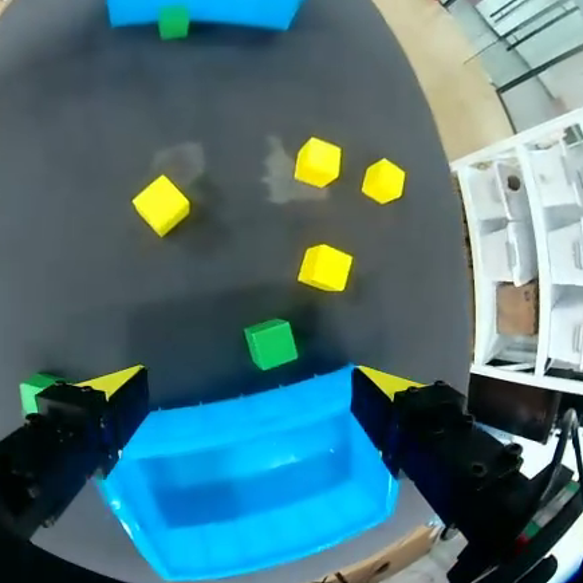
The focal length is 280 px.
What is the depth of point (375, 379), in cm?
9.0
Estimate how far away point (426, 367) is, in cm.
27.3
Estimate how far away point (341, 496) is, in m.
0.227
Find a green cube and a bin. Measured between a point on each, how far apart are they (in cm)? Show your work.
Green cube: pixel (270, 343), depth ≈ 20.3 cm
Bin: pixel (252, 495), depth ≈ 21.5 cm
Gap across the image ≈ 16.7 cm
Depth gap = 21.5 - 20.3 = 1.2 cm
Straight-line distance = √(gap across the image² + depth gap²) = √(16.7² + 1.2²) = 16.7 cm
